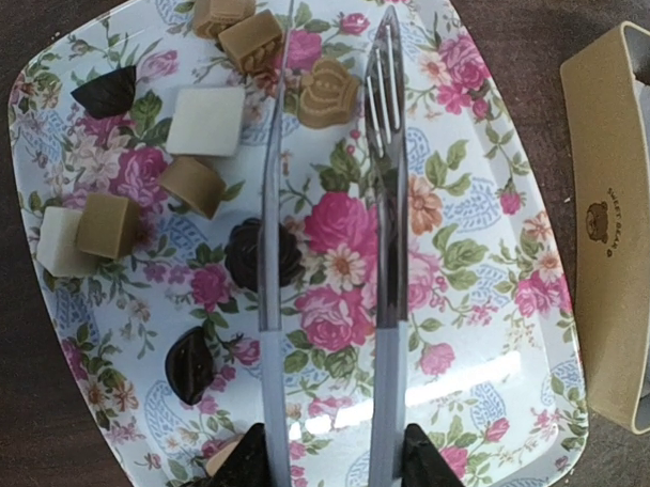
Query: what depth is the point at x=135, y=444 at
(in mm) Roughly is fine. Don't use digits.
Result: One hundred thirty-one millimetres.
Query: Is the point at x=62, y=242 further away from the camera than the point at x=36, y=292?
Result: No.
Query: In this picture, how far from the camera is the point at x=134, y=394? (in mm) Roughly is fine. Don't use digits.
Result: One hundred thirty-six millimetres.
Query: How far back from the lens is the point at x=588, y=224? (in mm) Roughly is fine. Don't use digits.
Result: One hundred forty-two millimetres.
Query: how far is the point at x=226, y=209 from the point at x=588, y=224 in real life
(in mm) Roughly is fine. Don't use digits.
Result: One hundred sixty-six millimetres.
